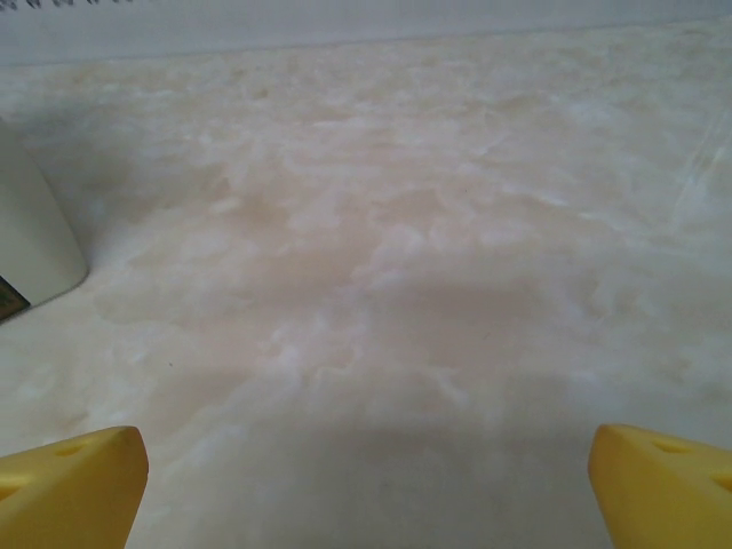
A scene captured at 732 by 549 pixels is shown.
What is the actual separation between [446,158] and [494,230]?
0.216ft

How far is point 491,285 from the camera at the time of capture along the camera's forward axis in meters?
0.198

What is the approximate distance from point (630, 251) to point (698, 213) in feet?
0.151

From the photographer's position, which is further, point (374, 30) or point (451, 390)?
point (374, 30)

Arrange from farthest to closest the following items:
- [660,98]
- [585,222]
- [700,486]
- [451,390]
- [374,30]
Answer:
[374,30], [660,98], [585,222], [451,390], [700,486]

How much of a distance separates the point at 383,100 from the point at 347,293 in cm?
17.7

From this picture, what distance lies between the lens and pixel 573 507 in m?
0.138

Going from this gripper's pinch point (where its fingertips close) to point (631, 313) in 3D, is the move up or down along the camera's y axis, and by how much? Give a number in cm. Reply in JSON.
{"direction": "up", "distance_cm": 2.1}

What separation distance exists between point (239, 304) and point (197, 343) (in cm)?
2.5

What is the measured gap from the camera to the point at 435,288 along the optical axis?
0.656ft

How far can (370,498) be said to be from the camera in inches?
5.71

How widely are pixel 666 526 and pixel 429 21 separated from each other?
1.430ft

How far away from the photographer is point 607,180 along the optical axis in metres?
0.238

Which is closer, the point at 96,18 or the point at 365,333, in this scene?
the point at 365,333

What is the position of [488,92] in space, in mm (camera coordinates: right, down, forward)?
(85, -130, 311)

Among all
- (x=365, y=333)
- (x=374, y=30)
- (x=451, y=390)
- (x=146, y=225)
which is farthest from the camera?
(x=374, y=30)

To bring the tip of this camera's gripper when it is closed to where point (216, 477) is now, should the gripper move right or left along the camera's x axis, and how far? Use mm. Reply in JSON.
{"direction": "left", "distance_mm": 52}

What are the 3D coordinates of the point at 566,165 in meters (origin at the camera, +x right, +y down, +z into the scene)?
(0.112, -0.064, 0.249)

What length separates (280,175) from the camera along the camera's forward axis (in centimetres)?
26.8

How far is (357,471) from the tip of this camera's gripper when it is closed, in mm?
65

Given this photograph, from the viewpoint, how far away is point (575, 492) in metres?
0.140

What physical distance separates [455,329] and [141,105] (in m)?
0.309

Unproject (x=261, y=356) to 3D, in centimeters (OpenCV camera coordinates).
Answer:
(-4.3, 3.2, 18.5)

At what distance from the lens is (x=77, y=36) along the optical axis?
445 mm

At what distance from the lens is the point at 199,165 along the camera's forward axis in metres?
0.283

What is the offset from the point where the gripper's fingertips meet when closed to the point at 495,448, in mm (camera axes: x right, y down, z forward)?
(43, 22, 58)

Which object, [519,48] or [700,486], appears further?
[519,48]
